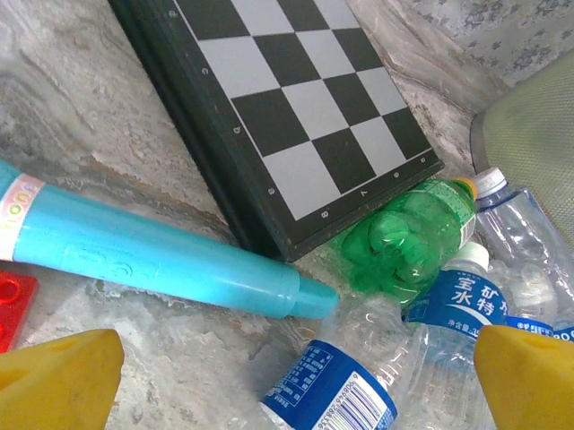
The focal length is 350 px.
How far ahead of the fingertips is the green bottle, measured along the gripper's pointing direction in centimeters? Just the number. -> 11.3
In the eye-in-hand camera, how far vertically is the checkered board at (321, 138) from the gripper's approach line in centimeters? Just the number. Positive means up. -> 1.8
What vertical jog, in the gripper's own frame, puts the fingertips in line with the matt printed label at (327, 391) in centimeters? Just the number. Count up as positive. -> -7.0
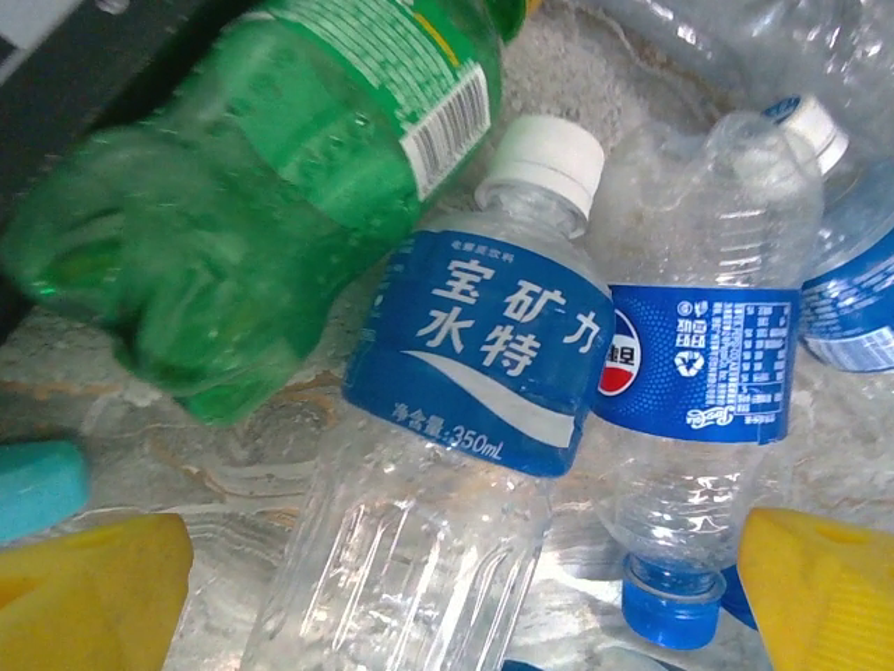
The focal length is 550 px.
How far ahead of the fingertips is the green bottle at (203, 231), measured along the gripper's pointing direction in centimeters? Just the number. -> 2.4
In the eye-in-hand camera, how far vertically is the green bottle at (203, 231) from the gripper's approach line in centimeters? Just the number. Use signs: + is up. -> 4.7
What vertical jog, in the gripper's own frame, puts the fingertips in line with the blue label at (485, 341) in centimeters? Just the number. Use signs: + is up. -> 2.0
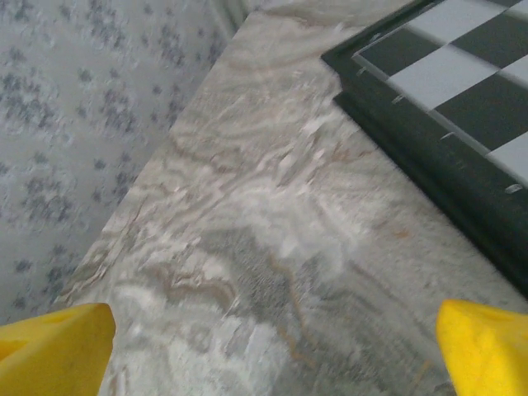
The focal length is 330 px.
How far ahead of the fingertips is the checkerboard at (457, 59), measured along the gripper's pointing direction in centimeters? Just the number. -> 13.1
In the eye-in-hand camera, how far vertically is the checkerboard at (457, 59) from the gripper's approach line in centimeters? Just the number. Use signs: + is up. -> 6.4
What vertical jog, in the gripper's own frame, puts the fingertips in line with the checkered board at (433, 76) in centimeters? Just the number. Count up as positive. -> 5.6
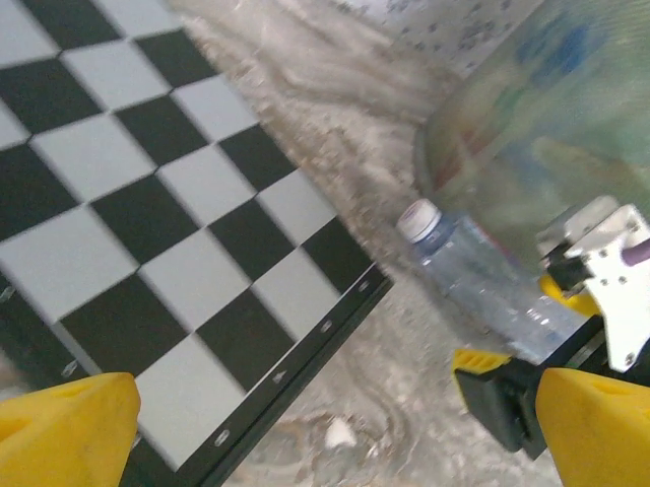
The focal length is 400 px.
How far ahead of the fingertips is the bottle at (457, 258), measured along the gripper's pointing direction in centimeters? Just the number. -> 20.7
